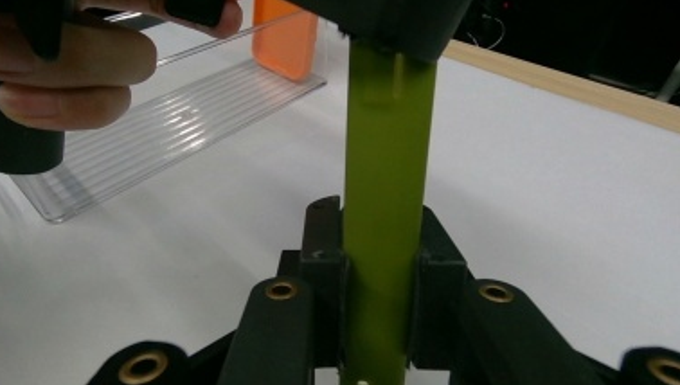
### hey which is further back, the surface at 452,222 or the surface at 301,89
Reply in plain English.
It would be the surface at 301,89.

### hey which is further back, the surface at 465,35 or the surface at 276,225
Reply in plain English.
It would be the surface at 465,35.

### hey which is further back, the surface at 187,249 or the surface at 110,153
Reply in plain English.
It would be the surface at 110,153.

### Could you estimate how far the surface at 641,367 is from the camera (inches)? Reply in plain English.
Looks like 2.2 inches.

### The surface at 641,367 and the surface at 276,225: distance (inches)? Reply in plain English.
Estimated: 8.0 inches.

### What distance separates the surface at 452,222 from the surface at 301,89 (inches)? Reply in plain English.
Looks like 7.6 inches.

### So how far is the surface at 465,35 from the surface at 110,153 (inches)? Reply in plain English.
Close to 59.4 inches.

